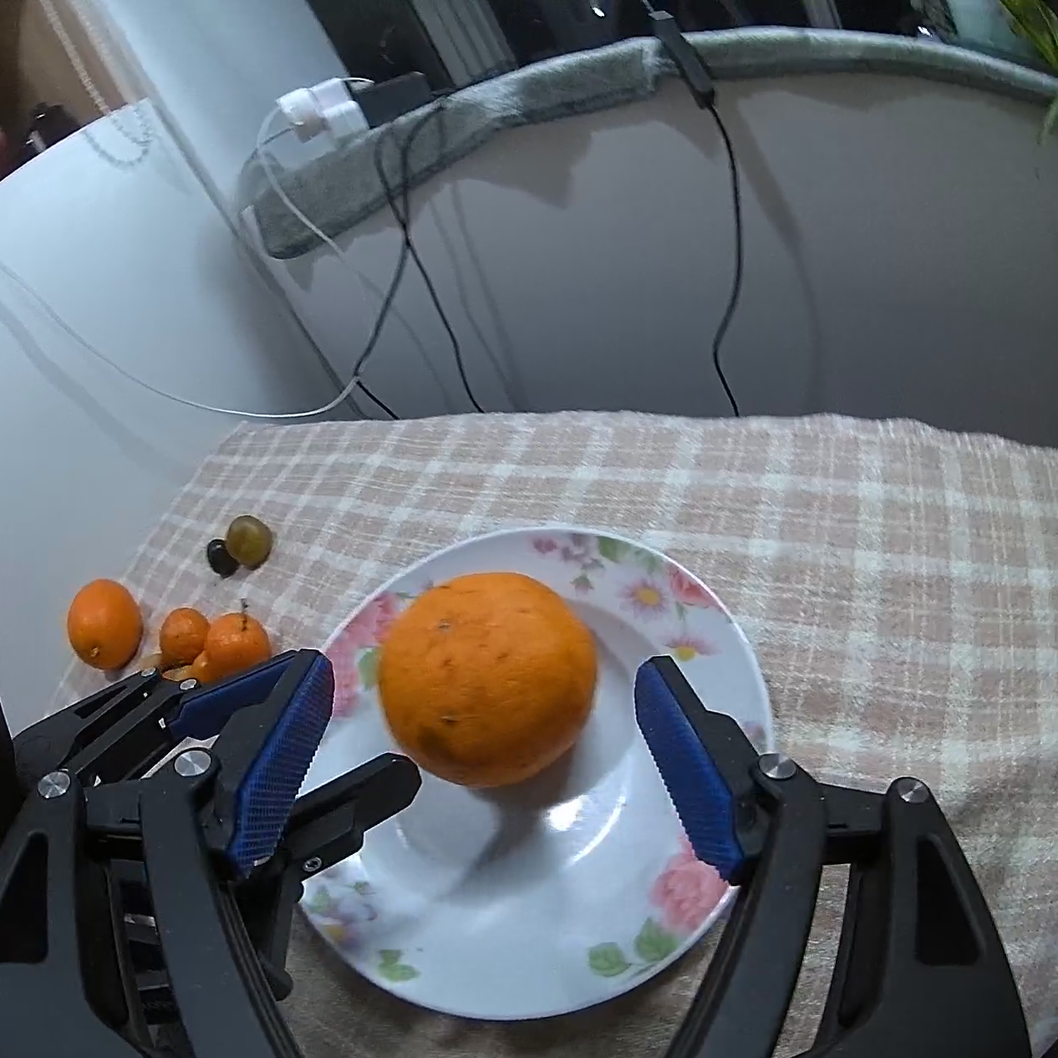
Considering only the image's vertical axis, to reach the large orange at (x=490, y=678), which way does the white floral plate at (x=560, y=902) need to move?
up
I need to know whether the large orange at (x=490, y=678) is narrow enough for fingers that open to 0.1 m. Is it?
yes
